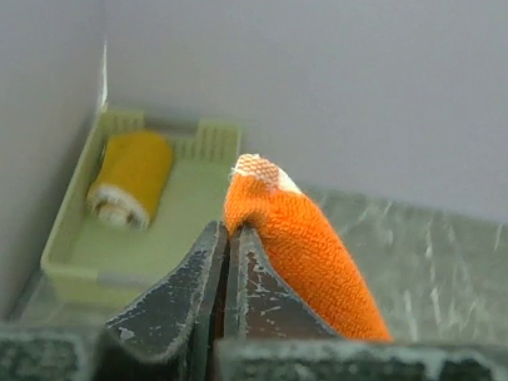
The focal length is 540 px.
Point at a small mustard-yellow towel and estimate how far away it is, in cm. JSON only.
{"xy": [127, 188], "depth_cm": 70.7}
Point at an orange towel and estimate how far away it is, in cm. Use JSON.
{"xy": [267, 203], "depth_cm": 14.2}
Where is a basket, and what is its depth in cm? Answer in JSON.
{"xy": [115, 251], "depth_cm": 70.5}
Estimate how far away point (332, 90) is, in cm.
75.0
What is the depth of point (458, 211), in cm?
85.8
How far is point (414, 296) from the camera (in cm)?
72.6
